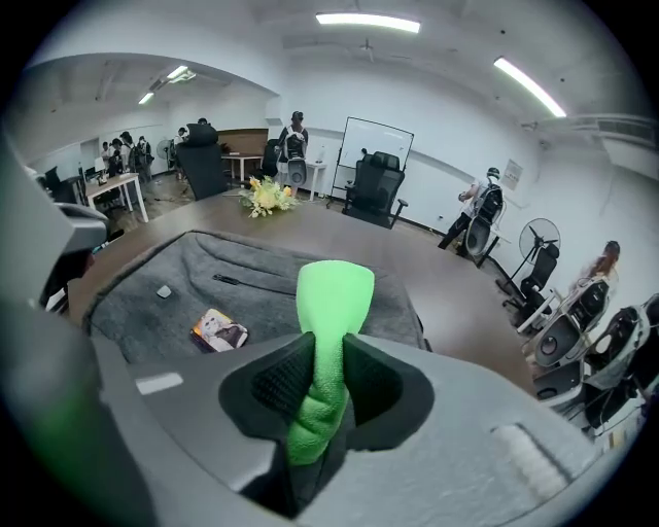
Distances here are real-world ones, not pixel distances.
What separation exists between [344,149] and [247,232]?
280.2 centimetres

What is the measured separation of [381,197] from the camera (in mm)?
1689

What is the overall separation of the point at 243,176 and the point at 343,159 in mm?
2333

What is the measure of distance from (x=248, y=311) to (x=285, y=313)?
4.8 centimetres

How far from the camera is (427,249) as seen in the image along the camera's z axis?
0.52 meters

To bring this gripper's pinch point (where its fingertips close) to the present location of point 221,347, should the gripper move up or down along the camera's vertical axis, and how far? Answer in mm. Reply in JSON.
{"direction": "down", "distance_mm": 43}

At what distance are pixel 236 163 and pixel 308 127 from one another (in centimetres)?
205.8

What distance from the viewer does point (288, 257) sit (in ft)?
0.81

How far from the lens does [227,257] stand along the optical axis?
0.23 metres

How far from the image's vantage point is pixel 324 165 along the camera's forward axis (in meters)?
2.91

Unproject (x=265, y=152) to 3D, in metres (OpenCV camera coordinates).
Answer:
(-1.452, -2.329, 2.926)

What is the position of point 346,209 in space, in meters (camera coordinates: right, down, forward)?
(0.174, -0.535, 1.675)

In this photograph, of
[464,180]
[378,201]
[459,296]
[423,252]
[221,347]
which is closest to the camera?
[221,347]

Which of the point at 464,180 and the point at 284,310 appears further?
the point at 464,180

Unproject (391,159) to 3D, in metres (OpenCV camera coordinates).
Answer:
(0.687, -1.114, 1.520)

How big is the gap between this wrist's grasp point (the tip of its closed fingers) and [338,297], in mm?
27

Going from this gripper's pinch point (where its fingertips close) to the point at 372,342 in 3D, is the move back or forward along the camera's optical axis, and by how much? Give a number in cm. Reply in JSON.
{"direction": "back", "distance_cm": 2.5}

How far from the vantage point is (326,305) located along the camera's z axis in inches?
4.27

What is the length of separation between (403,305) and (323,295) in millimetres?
96

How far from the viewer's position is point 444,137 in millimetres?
2022

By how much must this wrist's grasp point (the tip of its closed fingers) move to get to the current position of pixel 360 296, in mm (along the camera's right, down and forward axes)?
(30, -23, 12)

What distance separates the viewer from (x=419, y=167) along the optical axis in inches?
97.97

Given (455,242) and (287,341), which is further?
(455,242)

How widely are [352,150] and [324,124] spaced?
896 millimetres

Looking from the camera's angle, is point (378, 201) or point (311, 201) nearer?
point (378, 201)

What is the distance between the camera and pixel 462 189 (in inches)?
95.20

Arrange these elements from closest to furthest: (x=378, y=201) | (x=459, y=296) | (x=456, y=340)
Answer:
(x=456, y=340)
(x=459, y=296)
(x=378, y=201)
